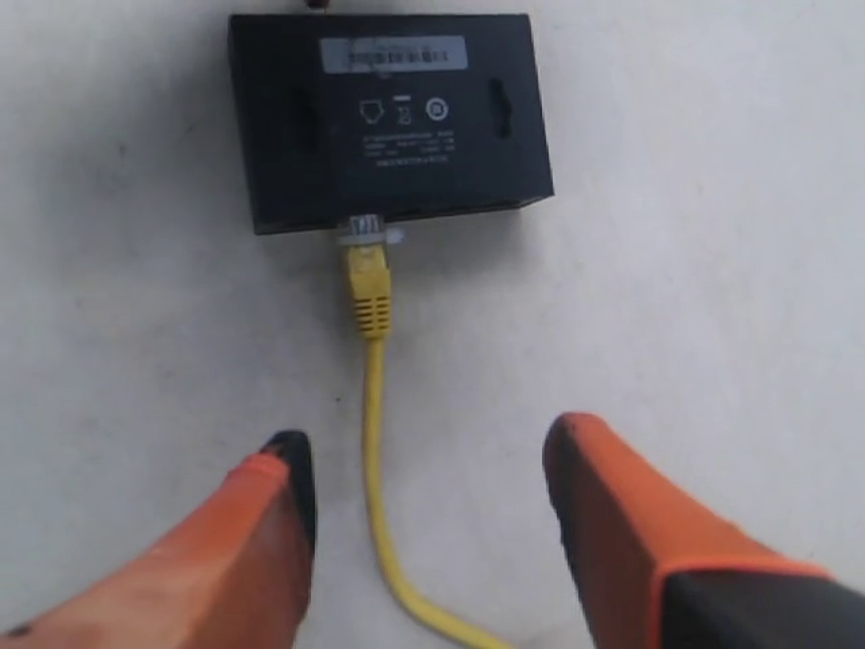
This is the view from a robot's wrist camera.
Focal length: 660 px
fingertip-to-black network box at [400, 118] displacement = Left 0.8 cm, up 5.7 cm, forward 7.5 cm.
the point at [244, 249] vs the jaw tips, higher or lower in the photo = Higher.
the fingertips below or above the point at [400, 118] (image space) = Below.
